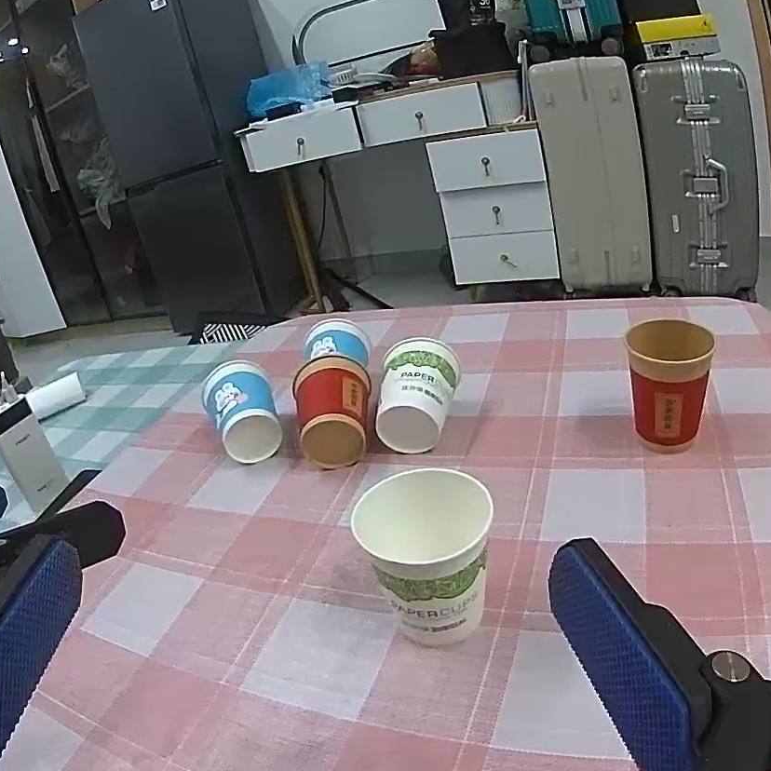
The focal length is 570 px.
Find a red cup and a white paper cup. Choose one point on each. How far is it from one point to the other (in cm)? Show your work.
Red cup: pixel (332, 387), depth ≈ 51.3 cm
White paper cup: pixel (420, 526), depth ≈ 31.9 cm
Offset across the image ≈ 9.1 cm
Depth offset = 51.3 - 31.9 = 19.4 cm
Straight-line distance = √(offset across the image² + depth offset²) = √(9.1² + 19.4²) = 21.4 cm
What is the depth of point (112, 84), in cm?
208.4
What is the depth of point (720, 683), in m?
0.06
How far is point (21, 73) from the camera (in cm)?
241.9
